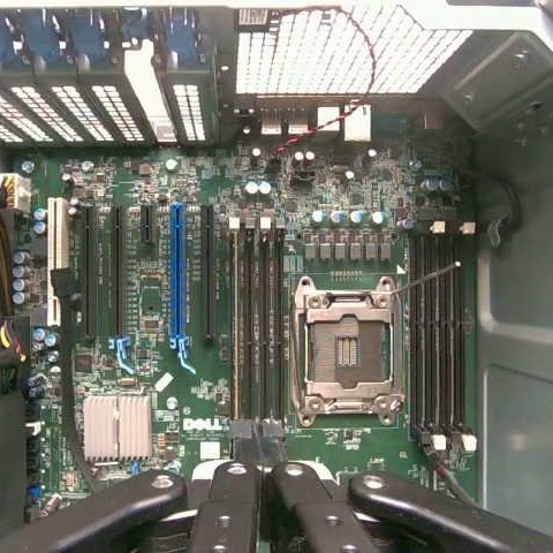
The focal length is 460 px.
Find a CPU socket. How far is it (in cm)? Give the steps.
Position in the image: (346, 331)
Opposite edges: (345, 291), (347, 413)
Size in pixels = sqrt((347 - 345)**2 + (413 - 291)**2) = 122 px
Real size ~ 8.4 cm
Distance = focal length * real size / size in pixels = 460 * 8.4 / 122 = 31.7 cm
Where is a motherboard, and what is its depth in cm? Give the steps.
Position in the image: (244, 271)
Opposite edges: (22, 314), (474, 305)
Size in pixels = sqrt((474 - 22)**2 + (314 - 305)**2) = 452 px
Real size ~ 31.6 cm
Distance = focal length * real size / size in pixels = 460 * 31.6 / 452 = 32.2 cm
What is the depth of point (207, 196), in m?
0.318
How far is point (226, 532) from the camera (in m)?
0.080
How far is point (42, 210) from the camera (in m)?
0.310
